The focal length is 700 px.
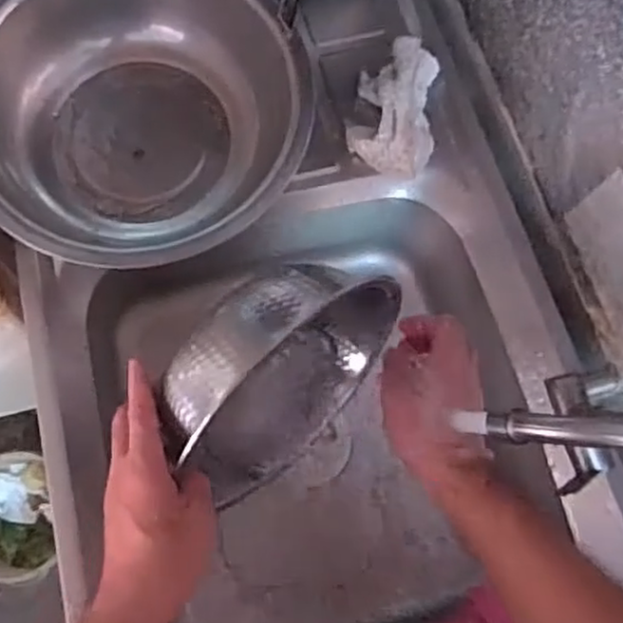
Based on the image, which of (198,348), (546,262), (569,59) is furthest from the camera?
(546,262)

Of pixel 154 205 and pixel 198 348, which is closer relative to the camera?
pixel 198 348

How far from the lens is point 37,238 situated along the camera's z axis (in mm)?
567

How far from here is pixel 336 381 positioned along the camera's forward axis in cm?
65.8

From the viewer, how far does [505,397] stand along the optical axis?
0.750 metres

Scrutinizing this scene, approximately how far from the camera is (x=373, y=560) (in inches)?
33.13

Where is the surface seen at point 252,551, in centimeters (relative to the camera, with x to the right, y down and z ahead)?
(-7.3, 26.4, 81.7)

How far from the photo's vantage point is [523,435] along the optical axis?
1.505 feet

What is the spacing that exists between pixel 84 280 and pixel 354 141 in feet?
1.044

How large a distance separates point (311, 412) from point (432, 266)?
0.906 ft

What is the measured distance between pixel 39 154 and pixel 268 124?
0.784 feet

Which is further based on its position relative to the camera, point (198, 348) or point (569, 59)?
point (569, 59)

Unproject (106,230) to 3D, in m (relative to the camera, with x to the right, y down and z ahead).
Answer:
(-0.206, -0.082, 0.674)

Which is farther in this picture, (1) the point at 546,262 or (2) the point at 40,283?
(1) the point at 546,262

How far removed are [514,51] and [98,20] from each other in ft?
1.391

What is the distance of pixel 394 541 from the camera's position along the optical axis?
850 mm

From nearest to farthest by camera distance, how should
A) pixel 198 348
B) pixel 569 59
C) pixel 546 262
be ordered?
pixel 198 348
pixel 569 59
pixel 546 262

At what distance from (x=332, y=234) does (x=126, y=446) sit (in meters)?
0.377

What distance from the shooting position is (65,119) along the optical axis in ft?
2.329

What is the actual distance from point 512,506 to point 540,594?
50 millimetres

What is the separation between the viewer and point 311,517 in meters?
0.834

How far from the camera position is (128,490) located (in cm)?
45.6

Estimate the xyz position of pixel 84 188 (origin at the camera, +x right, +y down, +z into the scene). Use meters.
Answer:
(-0.237, -0.128, 0.690)
